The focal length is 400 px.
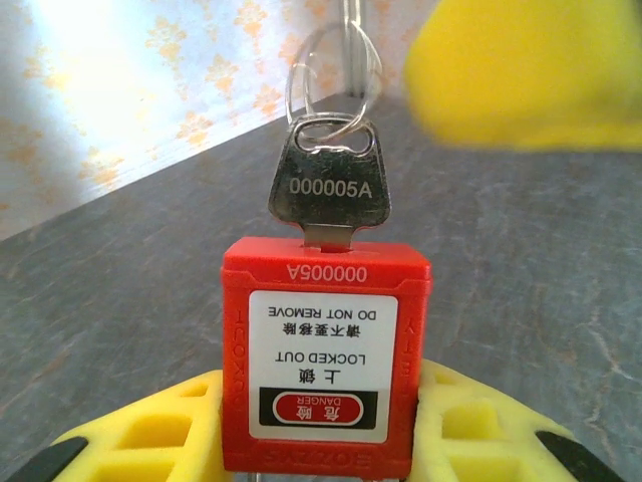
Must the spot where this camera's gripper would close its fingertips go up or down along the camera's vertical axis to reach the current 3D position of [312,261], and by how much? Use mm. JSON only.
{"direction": "up", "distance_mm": 31}

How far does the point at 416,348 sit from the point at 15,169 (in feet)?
1.760

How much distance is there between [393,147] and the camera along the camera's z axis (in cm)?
54.8

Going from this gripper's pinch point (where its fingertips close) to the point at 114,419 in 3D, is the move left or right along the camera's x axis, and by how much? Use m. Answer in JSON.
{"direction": "left", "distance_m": 0.036}

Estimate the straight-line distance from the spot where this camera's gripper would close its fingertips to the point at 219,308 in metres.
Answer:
0.258

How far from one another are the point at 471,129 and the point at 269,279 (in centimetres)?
4.4

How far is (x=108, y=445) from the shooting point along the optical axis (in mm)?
61

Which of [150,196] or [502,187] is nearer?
[502,187]

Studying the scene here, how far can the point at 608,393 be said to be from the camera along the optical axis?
241 millimetres

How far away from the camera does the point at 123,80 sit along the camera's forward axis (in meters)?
0.499

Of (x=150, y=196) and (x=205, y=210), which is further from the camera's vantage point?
(x=150, y=196)

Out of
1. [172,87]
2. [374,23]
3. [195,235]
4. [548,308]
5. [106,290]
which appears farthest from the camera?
[374,23]

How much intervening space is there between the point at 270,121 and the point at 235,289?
0.651 metres

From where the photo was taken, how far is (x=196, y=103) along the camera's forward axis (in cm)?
57.9

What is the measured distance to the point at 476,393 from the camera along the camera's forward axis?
74mm

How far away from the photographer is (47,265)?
412 mm

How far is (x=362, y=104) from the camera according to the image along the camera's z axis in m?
0.700

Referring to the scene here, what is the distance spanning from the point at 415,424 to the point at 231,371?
0.113ft

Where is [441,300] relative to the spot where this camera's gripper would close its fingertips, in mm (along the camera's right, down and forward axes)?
(100, 12, 222)

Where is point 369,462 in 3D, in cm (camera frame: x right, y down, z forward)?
(1.0, 4.2, 7.4)

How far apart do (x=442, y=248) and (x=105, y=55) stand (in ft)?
1.487

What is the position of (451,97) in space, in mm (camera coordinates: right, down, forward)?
(23, -25, 68)

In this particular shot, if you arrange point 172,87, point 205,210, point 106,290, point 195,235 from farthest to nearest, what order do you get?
point 172,87 → point 205,210 → point 195,235 → point 106,290

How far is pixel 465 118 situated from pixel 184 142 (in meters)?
0.579

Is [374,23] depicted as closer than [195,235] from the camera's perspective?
No

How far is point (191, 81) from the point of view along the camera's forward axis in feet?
1.841

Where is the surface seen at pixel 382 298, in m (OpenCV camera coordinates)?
(0.012, 0.010, 0.071)
